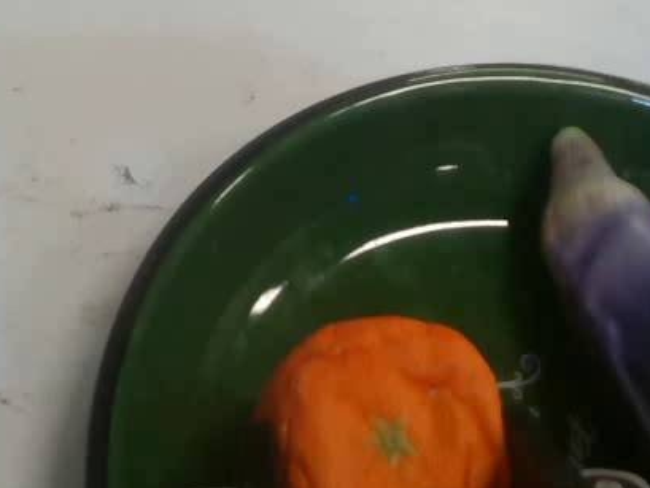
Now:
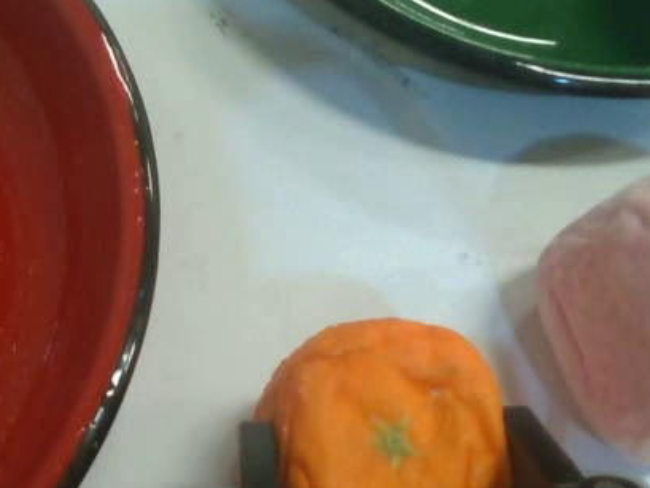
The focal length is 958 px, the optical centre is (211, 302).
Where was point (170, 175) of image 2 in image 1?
out of view
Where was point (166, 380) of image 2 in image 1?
out of view
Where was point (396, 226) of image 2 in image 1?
out of view
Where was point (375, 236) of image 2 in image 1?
out of view
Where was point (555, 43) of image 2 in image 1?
out of view
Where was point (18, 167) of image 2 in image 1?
out of view
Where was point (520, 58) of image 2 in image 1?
out of view
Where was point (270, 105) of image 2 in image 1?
out of view
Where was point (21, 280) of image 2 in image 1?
out of view
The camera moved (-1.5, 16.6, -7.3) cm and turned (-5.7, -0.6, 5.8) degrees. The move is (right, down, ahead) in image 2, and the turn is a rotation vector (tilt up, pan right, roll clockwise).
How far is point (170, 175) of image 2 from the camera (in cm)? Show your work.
In image 1: out of view, so can't triangulate
Depth ≈ 26.7 cm
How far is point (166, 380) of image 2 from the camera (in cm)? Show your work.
In image 1: out of view, so can't triangulate
Depth ≈ 24.6 cm
